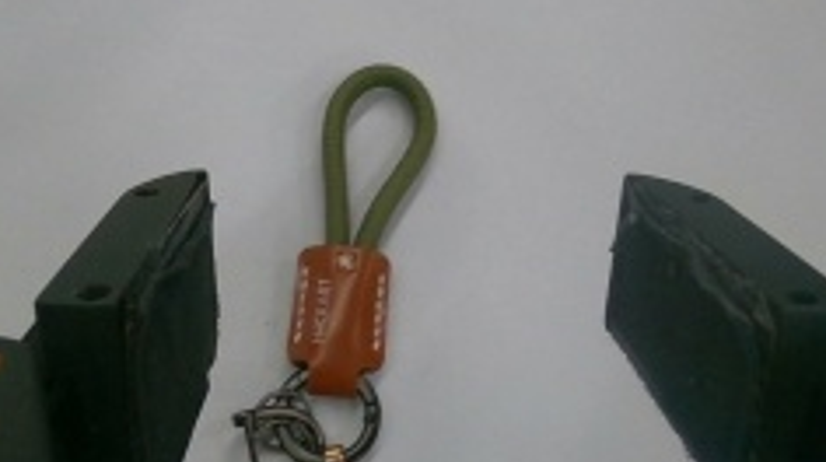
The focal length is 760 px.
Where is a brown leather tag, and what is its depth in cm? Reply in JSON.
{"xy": [337, 316], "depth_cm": 20.0}
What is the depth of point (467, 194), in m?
0.234
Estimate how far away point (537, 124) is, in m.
0.248
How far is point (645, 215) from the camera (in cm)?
10.1
